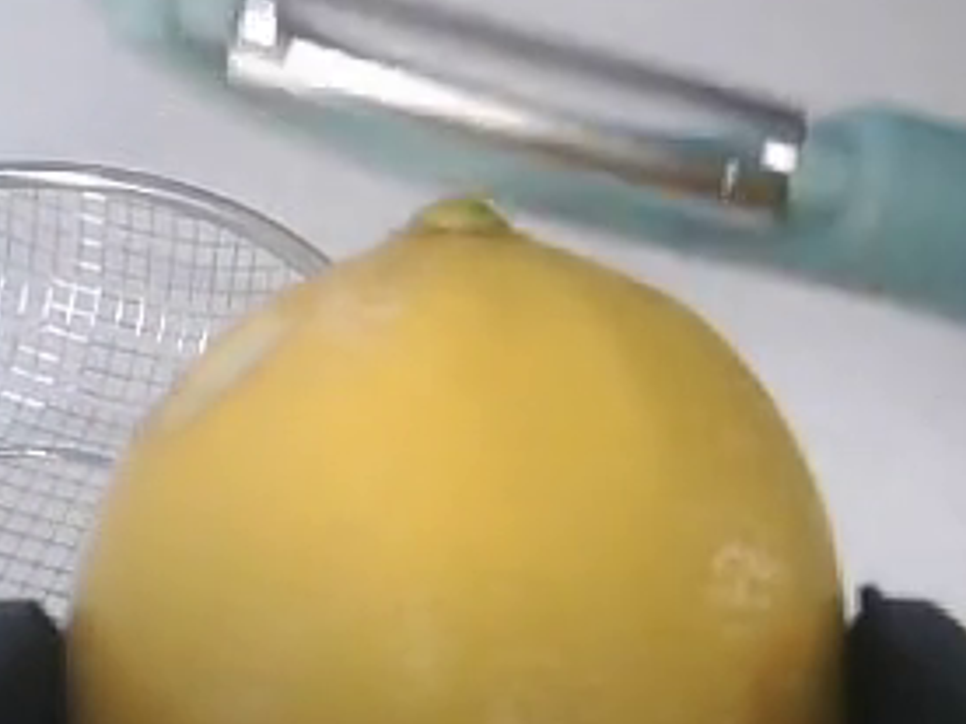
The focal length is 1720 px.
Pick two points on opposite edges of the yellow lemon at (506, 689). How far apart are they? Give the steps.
Physical size: about 4.9 cm
Edges: (71, 689), (841, 689)
Size in pixels = 841 - 71 = 770 px
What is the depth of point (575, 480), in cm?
10.2
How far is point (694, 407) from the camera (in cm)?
11.0
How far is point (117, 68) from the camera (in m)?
0.58
